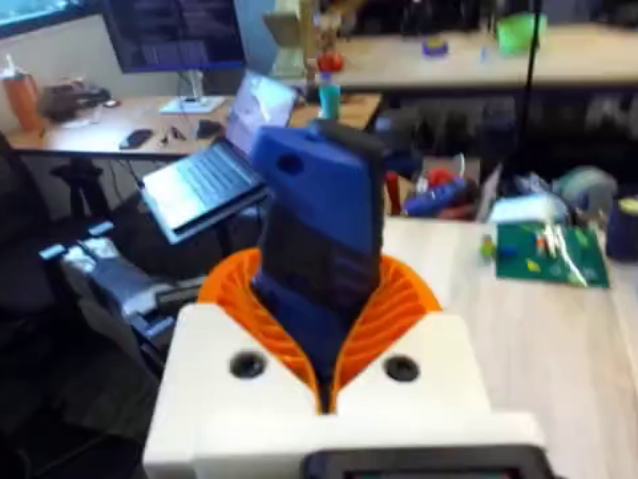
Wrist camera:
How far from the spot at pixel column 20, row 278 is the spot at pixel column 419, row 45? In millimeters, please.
The actual distance between the spot at pixel column 419, row 45 and the spot at pixel column 20, row 278 is close to 2123 mm.
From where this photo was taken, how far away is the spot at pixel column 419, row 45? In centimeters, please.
The estimated depth of the spot at pixel column 419, row 45 from the camera is 253.9 cm.
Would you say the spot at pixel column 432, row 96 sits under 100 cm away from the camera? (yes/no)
No.
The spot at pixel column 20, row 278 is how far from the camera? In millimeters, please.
Seen from the camera, the spot at pixel column 20, row 278 lies at a depth of 1661 mm.
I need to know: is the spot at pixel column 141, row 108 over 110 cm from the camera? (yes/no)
Yes.
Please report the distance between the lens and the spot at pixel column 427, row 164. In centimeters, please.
The spot at pixel column 427, row 164 appears at a camera distance of 129.6 cm.
